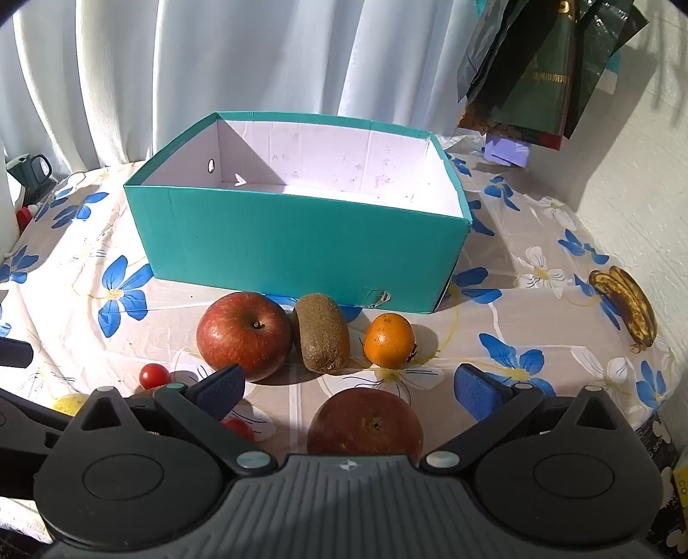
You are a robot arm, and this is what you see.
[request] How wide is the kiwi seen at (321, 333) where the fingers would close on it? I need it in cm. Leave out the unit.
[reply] 4.0
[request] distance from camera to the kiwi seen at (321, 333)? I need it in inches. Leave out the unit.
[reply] 9.0
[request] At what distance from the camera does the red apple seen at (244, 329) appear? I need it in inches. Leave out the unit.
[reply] 7.9
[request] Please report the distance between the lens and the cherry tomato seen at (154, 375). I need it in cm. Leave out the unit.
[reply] 19.8
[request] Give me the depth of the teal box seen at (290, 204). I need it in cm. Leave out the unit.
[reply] 22.6
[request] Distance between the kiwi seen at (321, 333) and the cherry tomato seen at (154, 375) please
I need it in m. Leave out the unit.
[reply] 0.130
